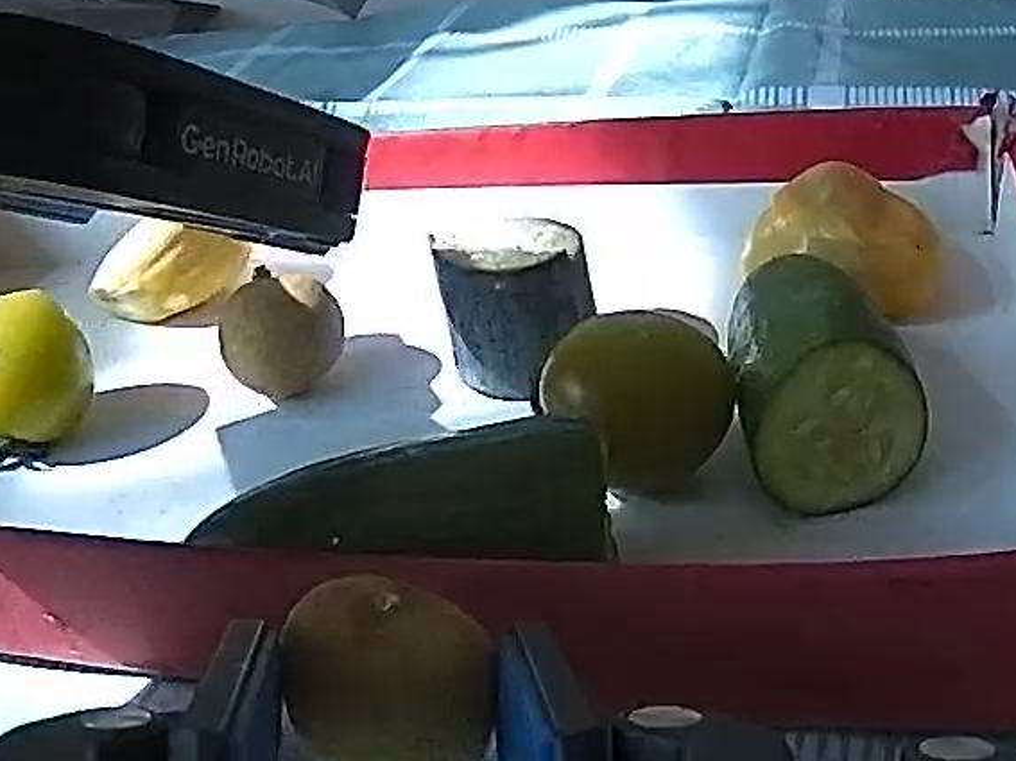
Prompt: How wide do my fingers need to spread to hold the small tan fruit seen at x=284, y=333?
Response: 2.9 centimeters

Prompt: Find the depth of the round brown-green fruit seen at x=651, y=382.
Response: 24.1 centimeters

Prompt: If I drew a straight line from the red-rimmed white tray seen at x=959, y=600 to the red tray seen at x=869, y=641, how long would it be?
Response: 1.5 centimeters

